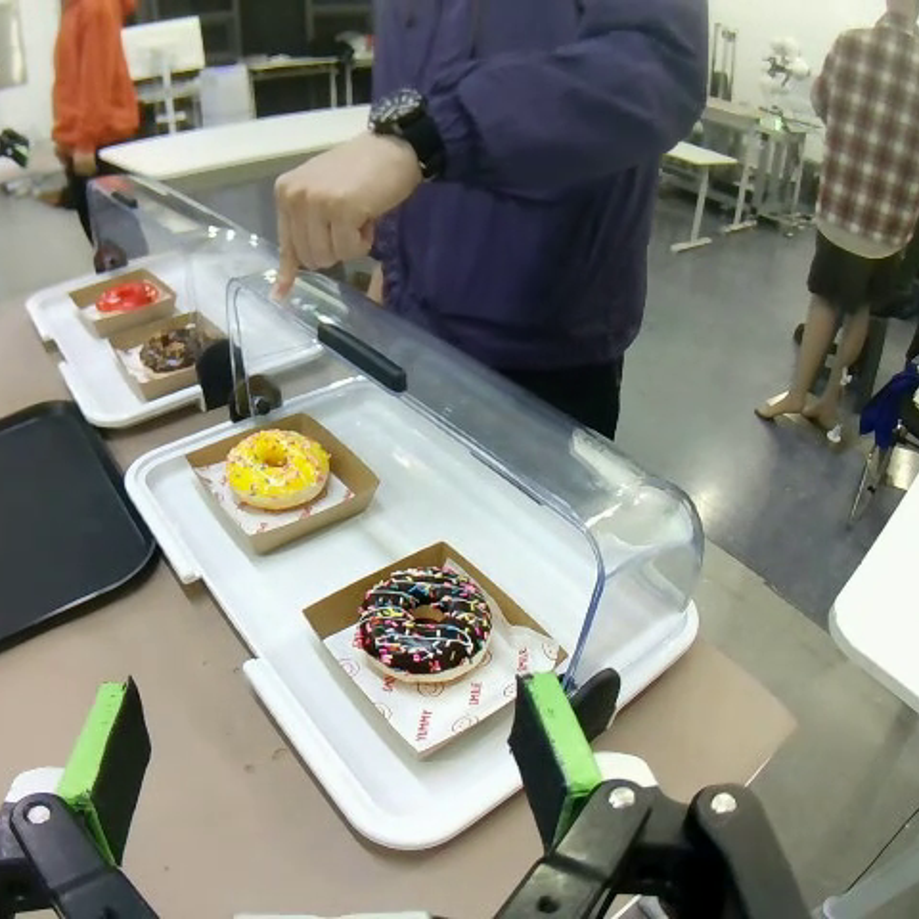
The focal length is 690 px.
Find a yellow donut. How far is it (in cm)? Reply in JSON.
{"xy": [276, 468], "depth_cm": 60.9}
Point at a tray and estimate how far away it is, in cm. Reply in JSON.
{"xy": [12, 527], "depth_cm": 59.9}
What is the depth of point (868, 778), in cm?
100.3
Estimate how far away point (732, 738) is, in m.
0.420
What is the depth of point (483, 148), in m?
0.486
